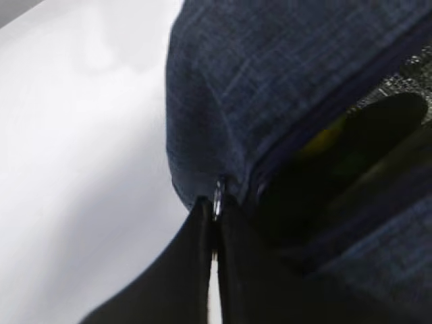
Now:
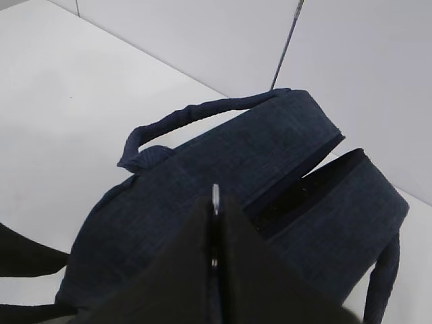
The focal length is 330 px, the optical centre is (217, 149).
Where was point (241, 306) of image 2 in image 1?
on the gripper
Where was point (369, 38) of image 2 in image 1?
out of view
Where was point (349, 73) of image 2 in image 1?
out of view
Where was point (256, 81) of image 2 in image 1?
out of view
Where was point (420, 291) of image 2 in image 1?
out of view
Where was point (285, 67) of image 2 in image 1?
out of view
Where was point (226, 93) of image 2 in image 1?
out of view
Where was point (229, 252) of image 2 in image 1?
on the gripper
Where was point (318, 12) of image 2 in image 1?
out of view
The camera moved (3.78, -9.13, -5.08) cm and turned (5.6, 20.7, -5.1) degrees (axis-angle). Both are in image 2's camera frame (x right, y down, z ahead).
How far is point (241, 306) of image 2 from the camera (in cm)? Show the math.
Same point in image 1: it moves with the camera, so can't triangulate
Depth ≈ 6.0 cm
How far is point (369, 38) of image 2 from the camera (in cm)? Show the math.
Same point in image 1: out of view, so can't triangulate
Depth ≈ 40.0 cm
